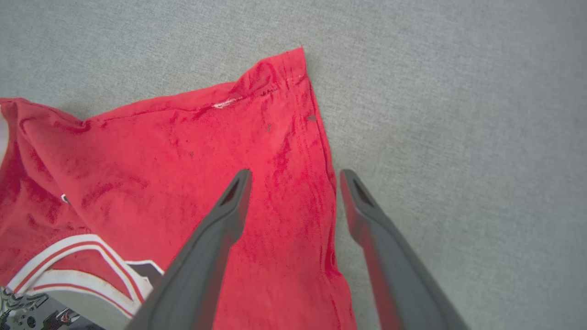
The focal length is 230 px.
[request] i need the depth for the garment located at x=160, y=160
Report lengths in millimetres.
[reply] 194 mm
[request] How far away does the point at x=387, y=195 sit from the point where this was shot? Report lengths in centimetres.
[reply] 18.3 cm
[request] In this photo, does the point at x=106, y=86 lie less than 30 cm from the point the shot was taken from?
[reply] yes
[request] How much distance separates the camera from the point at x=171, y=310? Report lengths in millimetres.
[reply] 52 mm
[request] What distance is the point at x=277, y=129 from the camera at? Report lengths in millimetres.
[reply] 189 mm
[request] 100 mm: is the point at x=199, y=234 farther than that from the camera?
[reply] no
